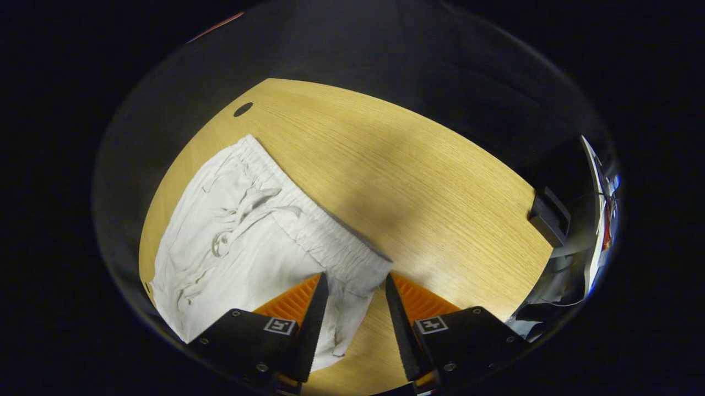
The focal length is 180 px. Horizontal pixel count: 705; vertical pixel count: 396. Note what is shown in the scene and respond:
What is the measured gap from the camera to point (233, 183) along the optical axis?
187 millimetres

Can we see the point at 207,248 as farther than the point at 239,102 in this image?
No

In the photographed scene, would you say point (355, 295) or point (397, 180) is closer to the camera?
point (355, 295)

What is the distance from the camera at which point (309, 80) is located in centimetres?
41.0

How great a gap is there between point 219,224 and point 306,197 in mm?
123

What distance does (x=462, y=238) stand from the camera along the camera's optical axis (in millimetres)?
143

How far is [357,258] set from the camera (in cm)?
14.0

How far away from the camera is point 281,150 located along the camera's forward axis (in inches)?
8.35

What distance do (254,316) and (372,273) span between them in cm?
9.8

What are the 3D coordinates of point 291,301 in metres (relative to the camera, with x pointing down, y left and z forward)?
(0.073, 0.041, 0.092)

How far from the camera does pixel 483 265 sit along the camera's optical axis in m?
0.127

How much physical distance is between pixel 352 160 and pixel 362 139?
0.128ft

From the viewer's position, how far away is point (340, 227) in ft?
0.501

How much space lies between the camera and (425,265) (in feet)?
0.453

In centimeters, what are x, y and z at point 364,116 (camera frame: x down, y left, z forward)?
(-13.7, -1.6, 22.1)

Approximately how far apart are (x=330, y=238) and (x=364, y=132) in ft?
0.504

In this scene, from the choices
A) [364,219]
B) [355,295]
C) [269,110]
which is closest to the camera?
[355,295]

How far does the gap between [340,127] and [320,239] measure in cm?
16.5

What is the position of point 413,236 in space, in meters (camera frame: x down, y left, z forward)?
(0.036, -0.054, 0.151)

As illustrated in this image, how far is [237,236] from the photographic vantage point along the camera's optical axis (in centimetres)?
15.7

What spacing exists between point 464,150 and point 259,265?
27.2 centimetres

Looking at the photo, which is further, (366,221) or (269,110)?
(269,110)

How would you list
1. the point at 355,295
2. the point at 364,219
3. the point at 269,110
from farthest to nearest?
the point at 269,110, the point at 364,219, the point at 355,295
